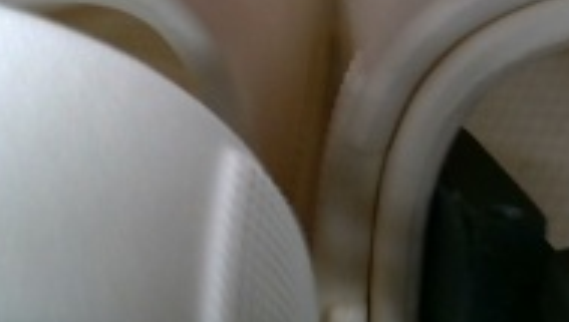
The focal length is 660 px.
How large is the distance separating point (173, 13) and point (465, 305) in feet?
0.18

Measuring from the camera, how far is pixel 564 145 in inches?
5.77

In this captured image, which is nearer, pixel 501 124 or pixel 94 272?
pixel 94 272

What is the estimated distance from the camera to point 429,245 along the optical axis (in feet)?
0.27

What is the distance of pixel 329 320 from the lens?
0.08 metres

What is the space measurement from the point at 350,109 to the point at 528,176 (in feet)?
0.26

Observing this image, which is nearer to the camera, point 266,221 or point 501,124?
point 266,221

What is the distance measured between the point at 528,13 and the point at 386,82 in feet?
0.06

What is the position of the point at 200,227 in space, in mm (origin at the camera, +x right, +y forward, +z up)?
(-8, 62, -6)

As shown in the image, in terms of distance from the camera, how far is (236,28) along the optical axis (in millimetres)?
100

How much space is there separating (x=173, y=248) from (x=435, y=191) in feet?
0.12

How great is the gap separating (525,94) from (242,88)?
84 mm

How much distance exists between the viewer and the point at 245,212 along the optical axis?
64mm

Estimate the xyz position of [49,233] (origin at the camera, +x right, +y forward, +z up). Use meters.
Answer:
(-0.021, 0.057, -0.006)

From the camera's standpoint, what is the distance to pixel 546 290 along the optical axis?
73mm

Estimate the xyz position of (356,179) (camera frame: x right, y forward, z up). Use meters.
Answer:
(0.009, 0.080, -0.002)

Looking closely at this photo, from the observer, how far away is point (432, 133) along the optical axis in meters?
0.08

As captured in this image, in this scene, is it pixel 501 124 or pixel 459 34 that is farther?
pixel 501 124

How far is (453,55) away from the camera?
0.07 meters

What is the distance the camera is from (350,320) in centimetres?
8.2

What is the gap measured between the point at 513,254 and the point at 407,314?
0.02m
